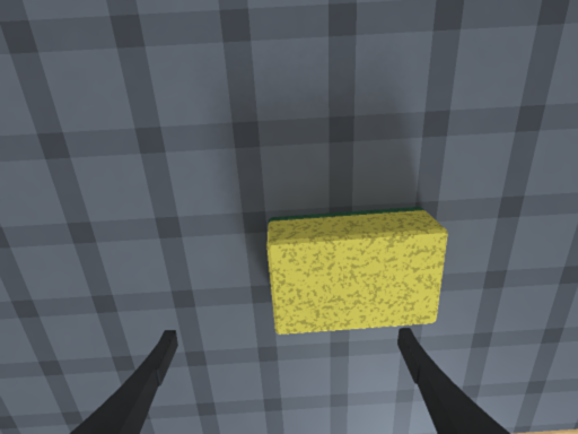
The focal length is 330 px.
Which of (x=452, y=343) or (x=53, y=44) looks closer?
(x=53, y=44)

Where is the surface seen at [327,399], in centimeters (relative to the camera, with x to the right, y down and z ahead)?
(3.5, 16.3, 29.8)

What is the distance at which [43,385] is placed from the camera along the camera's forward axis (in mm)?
281

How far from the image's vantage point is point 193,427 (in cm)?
30.6

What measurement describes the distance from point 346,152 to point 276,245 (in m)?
0.075

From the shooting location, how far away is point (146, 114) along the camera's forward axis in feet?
0.658

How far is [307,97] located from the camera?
0.200 meters

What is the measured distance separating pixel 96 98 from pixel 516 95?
0.252 m

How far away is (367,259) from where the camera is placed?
0.199 meters

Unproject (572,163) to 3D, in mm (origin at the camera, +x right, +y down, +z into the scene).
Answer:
(188, -36, 221)

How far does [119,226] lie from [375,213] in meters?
0.174

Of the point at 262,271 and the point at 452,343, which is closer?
the point at 262,271

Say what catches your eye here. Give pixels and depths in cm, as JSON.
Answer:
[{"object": "sponge", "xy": [355, 269], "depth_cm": 20.2}]

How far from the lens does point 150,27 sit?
0.183 metres

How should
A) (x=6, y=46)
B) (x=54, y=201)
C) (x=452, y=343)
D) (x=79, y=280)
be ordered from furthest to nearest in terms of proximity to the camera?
1. (x=452, y=343)
2. (x=79, y=280)
3. (x=54, y=201)
4. (x=6, y=46)

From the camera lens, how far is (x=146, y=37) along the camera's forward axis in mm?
185

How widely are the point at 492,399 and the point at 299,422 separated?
0.583ft

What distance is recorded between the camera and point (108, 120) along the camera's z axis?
7.92 inches
